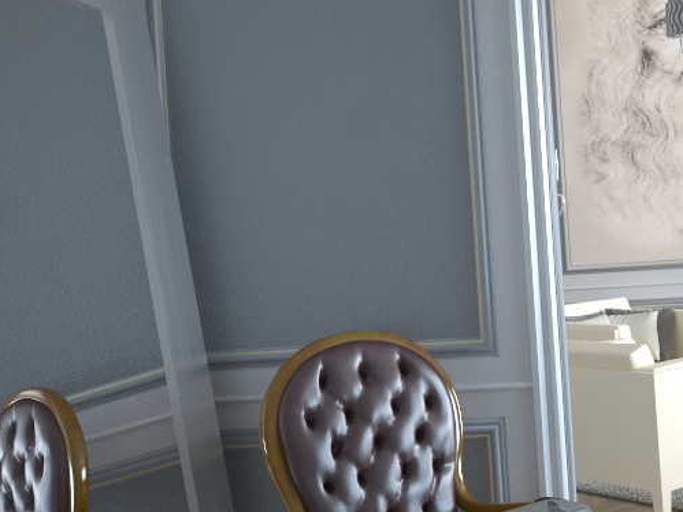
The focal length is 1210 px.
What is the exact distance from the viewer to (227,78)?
303 centimetres

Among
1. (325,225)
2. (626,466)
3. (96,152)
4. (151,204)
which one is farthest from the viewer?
(626,466)

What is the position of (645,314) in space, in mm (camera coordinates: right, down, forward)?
(1483, 286, 5839)

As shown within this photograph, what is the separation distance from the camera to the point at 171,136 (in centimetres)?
306

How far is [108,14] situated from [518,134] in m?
0.98

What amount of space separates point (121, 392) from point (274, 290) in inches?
25.0

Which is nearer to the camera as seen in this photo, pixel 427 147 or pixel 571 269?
pixel 427 147

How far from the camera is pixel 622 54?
20.9 feet

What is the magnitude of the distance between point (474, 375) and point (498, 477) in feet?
0.81

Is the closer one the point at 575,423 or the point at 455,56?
the point at 455,56

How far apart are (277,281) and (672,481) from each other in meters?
1.60

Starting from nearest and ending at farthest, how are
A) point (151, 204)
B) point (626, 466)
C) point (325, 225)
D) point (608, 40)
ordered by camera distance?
1. point (151, 204)
2. point (325, 225)
3. point (626, 466)
4. point (608, 40)

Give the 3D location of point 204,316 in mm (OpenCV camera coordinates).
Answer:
(-336, 150, 3062)

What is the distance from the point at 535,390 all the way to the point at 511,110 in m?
0.68

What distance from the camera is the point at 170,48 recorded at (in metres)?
3.05

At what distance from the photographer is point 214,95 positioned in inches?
120

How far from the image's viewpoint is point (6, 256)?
211cm

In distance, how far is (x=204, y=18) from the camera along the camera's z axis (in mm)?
3034

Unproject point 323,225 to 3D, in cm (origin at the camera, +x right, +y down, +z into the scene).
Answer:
(-4, -8, 299)

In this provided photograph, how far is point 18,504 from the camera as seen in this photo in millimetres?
2010

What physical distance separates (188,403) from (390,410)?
1.51ft

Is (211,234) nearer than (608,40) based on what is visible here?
Yes

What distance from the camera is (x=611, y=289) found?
6.42 m
